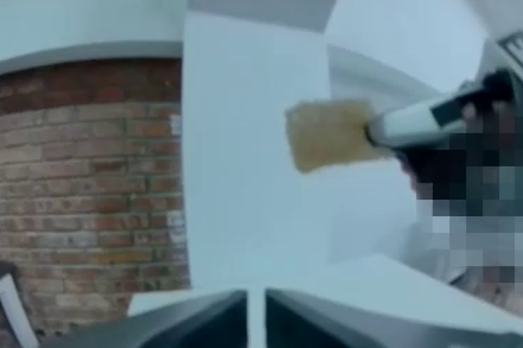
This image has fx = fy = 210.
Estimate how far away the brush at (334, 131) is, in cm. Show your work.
Actual size ≈ 5.5 cm
Edge pixels: (328, 100), (341, 164)
Size in the image = √((341 − 328)² + (164 − 100)²) = 65 px
Distance = focal length × actual size / size in the image = 210 × 5.5 / 65 = 17.8 cm
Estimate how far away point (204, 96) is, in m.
0.47
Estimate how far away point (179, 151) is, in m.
0.64
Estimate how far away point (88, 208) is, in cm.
56.7
